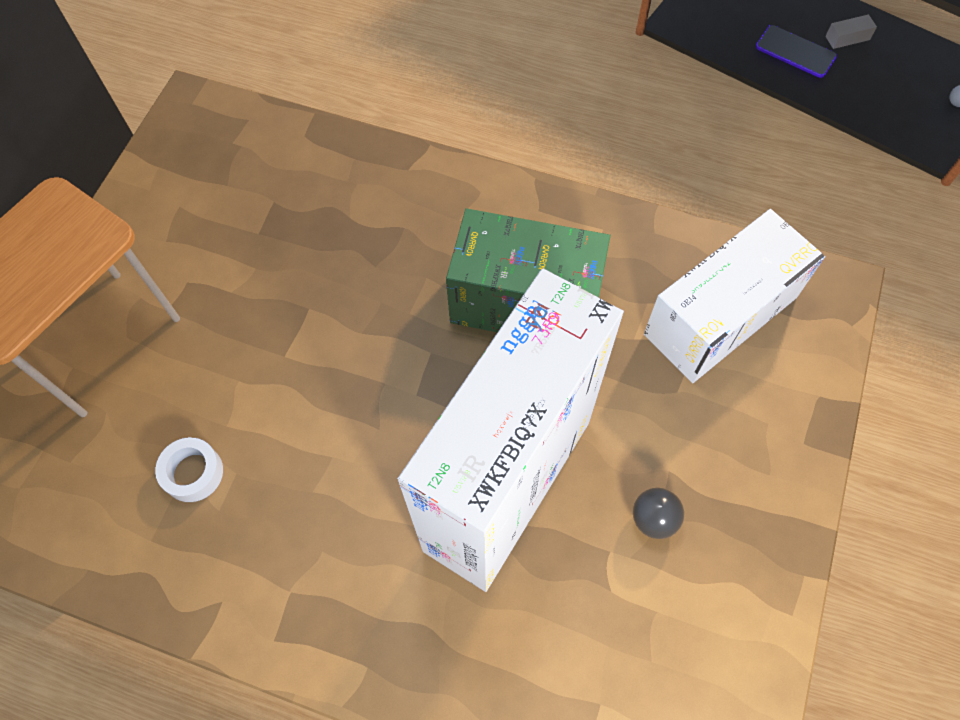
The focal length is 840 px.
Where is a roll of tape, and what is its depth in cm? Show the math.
Location: (178, 455)
Edge pixels: (166, 447), (212, 492)
Size in the image = √((212 - 166)² + (492 - 447)²) = 64 px
Real size ≈ 5.3 cm
Distance from the camera = focal length · real size / size in the image = 840 · 5.3 / 64 = 69.6 cm
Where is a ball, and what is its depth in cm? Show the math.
Location: (658, 513)
Edge pixels: (633, 513), (683, 513)
Size in the image = 683 - 633 = 50 px
Real size ≈ 3.8 cm
Distance from the camera = focal length · real size / size in the image = 840 · 3.8 / 50 = 63.8 cm
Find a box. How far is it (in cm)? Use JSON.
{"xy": [513, 262], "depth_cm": 68.7}
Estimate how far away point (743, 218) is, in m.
1.532
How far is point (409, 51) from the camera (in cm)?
170.6
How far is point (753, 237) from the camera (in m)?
0.704
